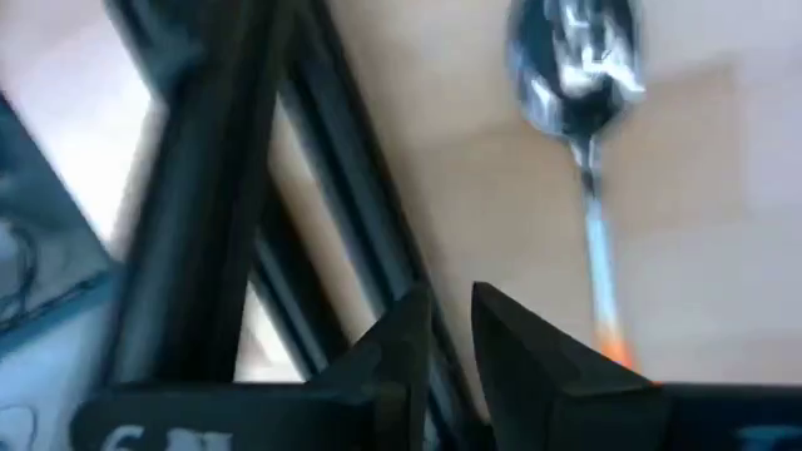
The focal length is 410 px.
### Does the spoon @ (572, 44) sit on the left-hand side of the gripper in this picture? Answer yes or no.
no

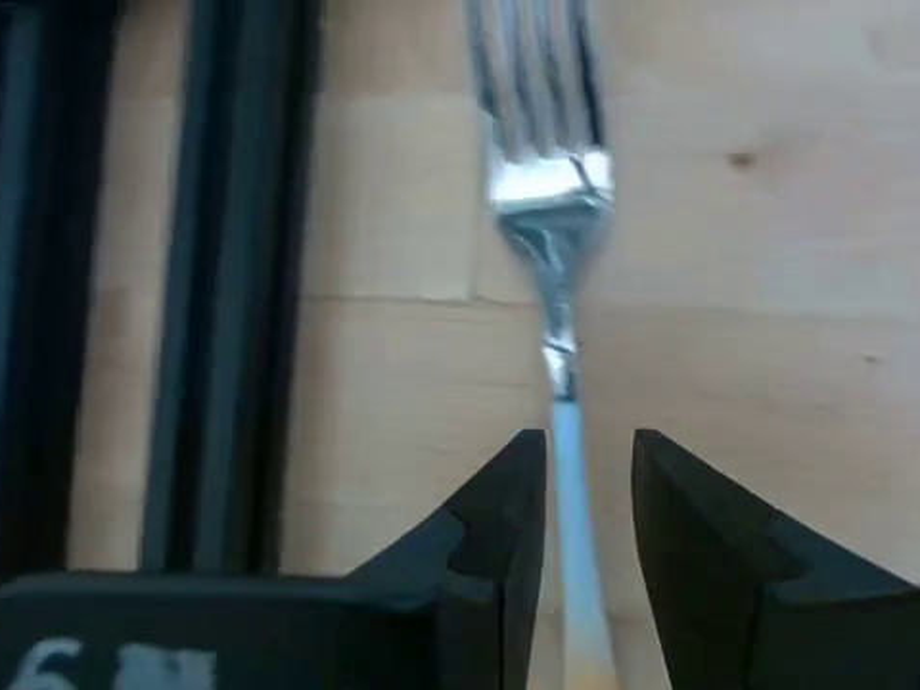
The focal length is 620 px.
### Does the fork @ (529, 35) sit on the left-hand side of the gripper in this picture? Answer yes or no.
yes

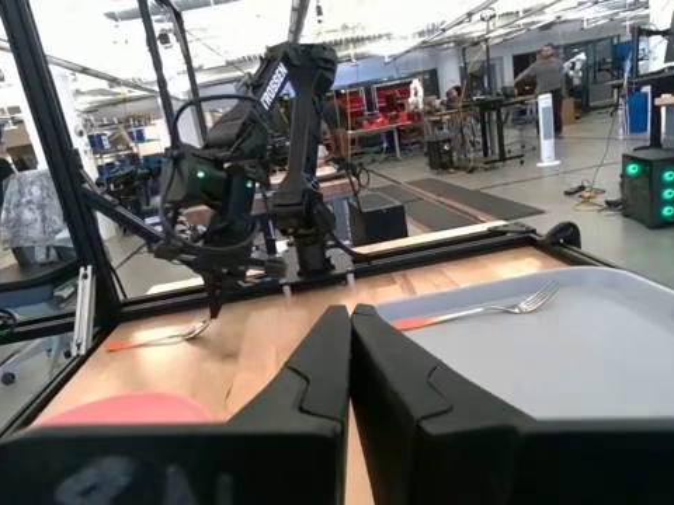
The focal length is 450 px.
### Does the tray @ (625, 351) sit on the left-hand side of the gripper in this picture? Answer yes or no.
no

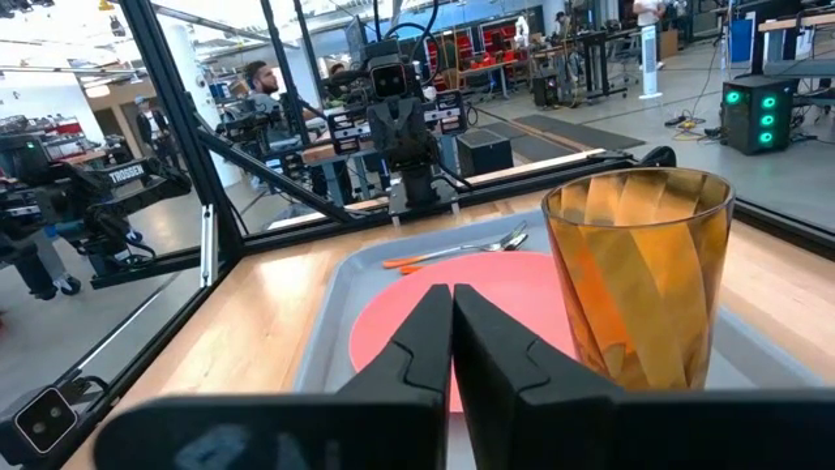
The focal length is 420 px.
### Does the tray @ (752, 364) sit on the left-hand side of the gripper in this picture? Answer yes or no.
no

